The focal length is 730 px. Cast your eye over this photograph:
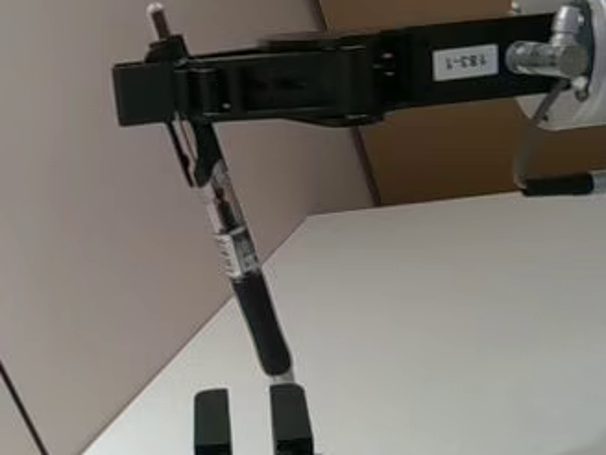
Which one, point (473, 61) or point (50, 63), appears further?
point (50, 63)

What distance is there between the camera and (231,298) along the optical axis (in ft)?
2.40

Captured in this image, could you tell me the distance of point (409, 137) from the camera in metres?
0.91

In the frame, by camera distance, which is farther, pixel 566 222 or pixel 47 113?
pixel 566 222

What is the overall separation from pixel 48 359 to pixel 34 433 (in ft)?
0.17

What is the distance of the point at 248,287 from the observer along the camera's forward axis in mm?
244

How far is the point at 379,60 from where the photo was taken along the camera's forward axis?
0.23 m

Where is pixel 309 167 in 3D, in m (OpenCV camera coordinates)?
(0.006, -0.073, 0.885)

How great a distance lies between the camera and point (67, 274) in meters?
0.56

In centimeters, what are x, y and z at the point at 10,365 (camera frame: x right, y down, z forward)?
(-20.7, 9.8, 50.6)

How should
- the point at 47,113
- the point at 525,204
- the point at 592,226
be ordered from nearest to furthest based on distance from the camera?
1. the point at 47,113
2. the point at 592,226
3. the point at 525,204

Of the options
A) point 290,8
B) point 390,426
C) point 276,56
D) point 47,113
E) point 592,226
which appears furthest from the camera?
point 290,8

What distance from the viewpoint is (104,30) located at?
60.3 centimetres

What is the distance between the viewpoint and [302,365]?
0.57 metres

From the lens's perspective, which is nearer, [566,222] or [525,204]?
[566,222]

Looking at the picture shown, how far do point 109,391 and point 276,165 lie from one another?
1.093ft

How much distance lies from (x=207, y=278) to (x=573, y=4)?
51.2 centimetres

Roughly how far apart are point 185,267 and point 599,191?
455mm

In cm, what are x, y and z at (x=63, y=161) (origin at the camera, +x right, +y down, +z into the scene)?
(-18.9, -5.1, 55.8)

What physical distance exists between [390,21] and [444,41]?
2.148ft

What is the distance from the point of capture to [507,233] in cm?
68.2

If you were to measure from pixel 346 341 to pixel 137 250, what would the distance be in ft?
0.63

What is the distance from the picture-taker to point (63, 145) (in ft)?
1.83
